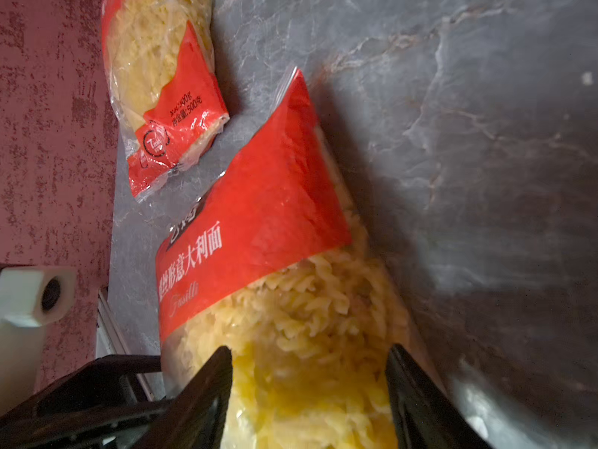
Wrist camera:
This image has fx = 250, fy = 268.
Which is nearer to the camera, would you say: pixel [132, 166] or pixel [498, 95]?
pixel [498, 95]

Which is further off, pixel [417, 289] or pixel [105, 308]?
pixel [105, 308]

Which object, pixel [491, 235] or pixel [275, 17], has more distance to the camera?
pixel [275, 17]

Estimate the distance between the camera and pixel [578, 388]. [inches]
3.2 inches

what's the real distance pixel [132, 166] to pixel [417, 289]
[inches]
11.6 inches

